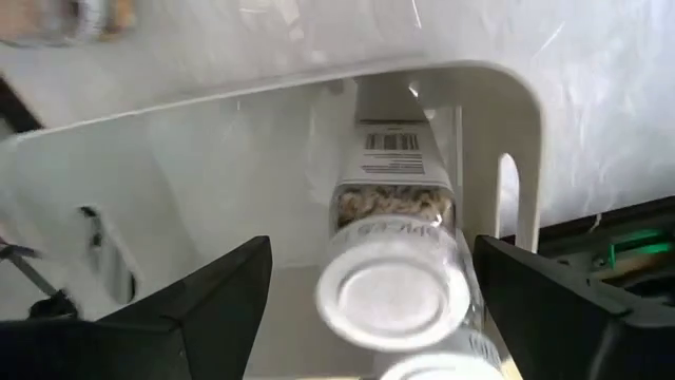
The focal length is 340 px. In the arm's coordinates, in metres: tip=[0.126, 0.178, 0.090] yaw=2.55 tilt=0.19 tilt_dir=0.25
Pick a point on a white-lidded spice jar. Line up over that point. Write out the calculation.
White-lidded spice jar: pixel (393, 277)
Where the gripper would land: (375, 249)
Offset right in the picture ≈ 0.006 m
Offset up in the picture ≈ 0.003 m
Picture right, in the arm's axes = (cos(yaw), sin(yaw)) = (cos(2.55), sin(2.55)) = (-0.830, 0.558)
Picture up, in the arm's axes = (-sin(yaw), cos(yaw)) = (-0.558, -0.830)
Move = offset right · picture right + offset up · picture up = 0.006 · (-0.830, 0.558) + 0.003 · (-0.558, -0.830) = (-0.007, 0.001) m
New position = tip + move = (0.126, 0.178) + (-0.007, 0.001) = (0.119, 0.179) m
Distance to move = √((-0.007)² + 0.001²) = 0.007 m
Lined up already (within 0.02 m)? 0.007 < 0.02, so yes
